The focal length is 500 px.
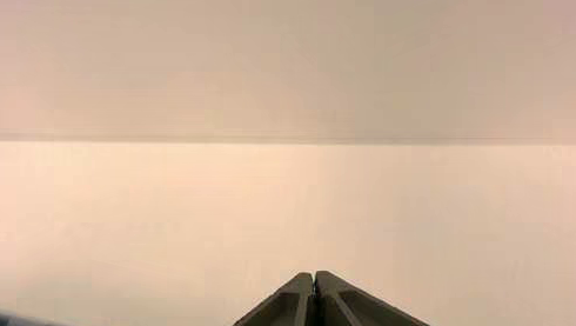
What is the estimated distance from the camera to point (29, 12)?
23.77 inches

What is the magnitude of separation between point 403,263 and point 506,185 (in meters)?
0.17

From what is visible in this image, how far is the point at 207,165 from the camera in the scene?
0.67 m

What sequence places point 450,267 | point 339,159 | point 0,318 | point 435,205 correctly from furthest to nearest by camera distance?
point 339,159, point 435,205, point 450,267, point 0,318

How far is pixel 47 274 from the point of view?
22.25 inches

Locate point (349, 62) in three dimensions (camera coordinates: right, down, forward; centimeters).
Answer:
(7.2, -11.6, 59.8)

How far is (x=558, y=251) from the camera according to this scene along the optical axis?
20.79 inches

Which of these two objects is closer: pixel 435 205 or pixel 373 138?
pixel 435 205

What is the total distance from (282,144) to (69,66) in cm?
29.3

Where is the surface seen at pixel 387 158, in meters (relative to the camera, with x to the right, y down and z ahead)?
(0.128, -0.005, 0.652)

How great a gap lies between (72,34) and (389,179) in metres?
0.43

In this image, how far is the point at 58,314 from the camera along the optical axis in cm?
52.4

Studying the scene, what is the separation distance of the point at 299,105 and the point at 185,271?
253 millimetres

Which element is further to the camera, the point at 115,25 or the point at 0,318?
the point at 115,25

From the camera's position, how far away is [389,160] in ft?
2.13

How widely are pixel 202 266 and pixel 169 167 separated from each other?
0.18 metres

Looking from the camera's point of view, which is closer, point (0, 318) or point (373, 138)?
point (0, 318)

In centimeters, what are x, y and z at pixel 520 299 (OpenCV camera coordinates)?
(23.2, 13.7, 49.1)

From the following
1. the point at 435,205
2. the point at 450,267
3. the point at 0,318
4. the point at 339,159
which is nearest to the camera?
the point at 0,318

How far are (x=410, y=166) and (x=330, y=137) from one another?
11.2 cm

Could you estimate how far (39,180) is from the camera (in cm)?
68.2

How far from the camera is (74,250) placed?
587 millimetres

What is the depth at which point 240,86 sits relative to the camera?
0.64m
